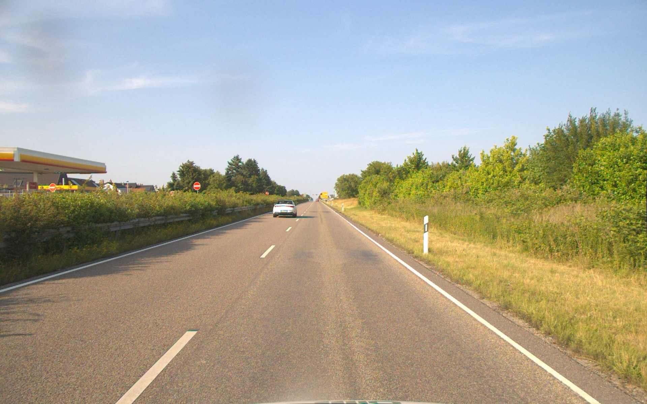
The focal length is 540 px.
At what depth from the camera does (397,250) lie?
662 inches

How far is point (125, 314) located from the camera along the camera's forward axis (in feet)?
23.7

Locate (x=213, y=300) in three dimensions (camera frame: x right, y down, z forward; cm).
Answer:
(-177, 149, 835)

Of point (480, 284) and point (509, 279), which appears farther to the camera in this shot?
point (509, 279)

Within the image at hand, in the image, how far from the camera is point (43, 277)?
1041 cm

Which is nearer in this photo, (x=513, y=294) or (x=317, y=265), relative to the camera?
(x=513, y=294)

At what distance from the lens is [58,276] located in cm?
1050

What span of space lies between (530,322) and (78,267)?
9.50m

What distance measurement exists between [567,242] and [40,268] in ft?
44.1

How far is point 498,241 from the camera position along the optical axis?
21.5 meters

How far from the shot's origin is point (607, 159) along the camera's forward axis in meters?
29.7

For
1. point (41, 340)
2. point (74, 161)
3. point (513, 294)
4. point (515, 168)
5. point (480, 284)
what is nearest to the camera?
point (41, 340)

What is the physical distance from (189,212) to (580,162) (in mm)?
22429

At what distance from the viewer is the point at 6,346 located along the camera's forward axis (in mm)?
5627

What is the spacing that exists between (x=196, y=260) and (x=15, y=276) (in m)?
4.33

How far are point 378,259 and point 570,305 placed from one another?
642 cm

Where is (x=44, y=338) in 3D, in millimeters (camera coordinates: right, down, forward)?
(-3111, 1454, 5953)

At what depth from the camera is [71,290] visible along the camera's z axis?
8.90 m

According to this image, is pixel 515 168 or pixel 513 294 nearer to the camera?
pixel 513 294

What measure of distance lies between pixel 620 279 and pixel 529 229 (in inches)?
307

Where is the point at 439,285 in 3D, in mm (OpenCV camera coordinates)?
(2017, 1518, 9944)

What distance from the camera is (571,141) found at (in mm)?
33666

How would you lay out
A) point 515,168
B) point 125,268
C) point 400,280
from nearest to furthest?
point 400,280 → point 125,268 → point 515,168
